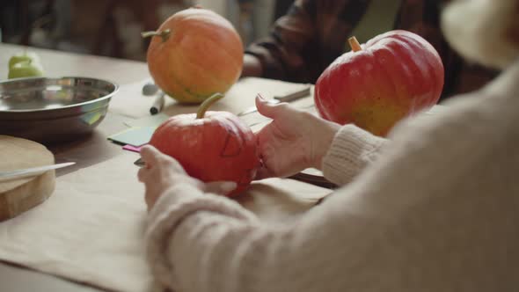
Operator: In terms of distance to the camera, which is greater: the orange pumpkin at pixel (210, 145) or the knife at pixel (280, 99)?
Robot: The knife is further away.
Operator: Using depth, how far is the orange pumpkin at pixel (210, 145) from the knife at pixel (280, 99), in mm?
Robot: 522 millimetres or so.
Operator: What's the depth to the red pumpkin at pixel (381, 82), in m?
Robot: Close to 1.261 metres.
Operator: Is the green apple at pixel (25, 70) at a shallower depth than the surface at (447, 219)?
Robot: No.
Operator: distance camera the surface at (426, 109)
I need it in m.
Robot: Approximately 1.328 metres.
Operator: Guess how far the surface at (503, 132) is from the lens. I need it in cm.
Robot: The surface at (503, 132) sits about 77.0 centimetres away.
